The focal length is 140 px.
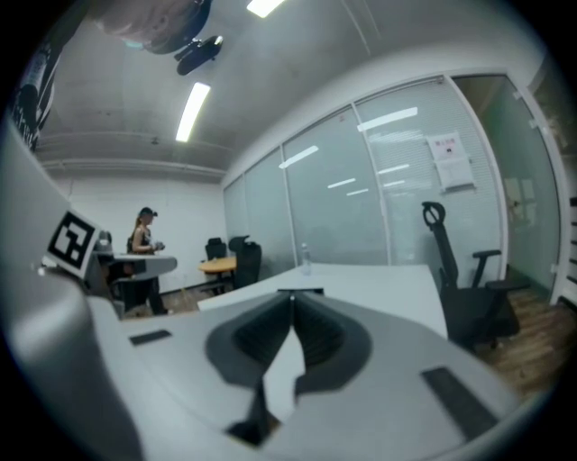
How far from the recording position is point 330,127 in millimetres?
1324

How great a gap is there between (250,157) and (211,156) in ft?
5.517

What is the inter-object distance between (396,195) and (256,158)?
2239 mm

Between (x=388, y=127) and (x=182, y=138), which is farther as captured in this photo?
(x=182, y=138)

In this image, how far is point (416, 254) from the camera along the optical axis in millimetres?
890

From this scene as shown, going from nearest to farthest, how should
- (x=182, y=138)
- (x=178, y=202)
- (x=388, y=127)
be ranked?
(x=388, y=127) → (x=182, y=138) → (x=178, y=202)

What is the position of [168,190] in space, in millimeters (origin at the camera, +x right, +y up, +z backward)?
(-2994, 896, -2534)

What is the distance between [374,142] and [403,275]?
3.825ft

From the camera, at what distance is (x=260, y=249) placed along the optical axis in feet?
3.513

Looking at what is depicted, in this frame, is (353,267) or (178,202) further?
(178,202)

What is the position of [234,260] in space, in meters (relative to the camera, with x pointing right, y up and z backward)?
(-0.922, -0.536, -2.050)

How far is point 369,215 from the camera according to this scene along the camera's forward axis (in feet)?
3.778

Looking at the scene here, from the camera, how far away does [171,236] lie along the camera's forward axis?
2.521 m

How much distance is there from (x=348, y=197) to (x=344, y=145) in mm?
566

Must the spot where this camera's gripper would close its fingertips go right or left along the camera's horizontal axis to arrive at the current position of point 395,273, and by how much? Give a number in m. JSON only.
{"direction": "right", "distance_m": 0.631}

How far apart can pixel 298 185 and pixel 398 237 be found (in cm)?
125.3

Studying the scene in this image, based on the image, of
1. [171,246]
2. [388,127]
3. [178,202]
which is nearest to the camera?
[388,127]

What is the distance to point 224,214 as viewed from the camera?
335.7cm

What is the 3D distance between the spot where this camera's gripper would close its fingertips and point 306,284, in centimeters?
75.9

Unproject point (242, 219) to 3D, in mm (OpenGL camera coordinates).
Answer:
(-1040, 171, -2709)

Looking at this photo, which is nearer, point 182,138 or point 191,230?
point 182,138

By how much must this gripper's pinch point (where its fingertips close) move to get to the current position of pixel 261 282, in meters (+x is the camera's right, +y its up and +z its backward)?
(-0.210, -0.342, -0.814)

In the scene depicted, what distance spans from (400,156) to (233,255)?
11.560ft

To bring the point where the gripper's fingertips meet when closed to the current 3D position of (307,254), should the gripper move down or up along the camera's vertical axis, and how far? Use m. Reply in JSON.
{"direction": "down", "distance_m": 0.143}

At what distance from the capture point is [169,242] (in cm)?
246.3

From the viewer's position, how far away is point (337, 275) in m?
0.853

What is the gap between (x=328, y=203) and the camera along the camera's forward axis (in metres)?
1.424
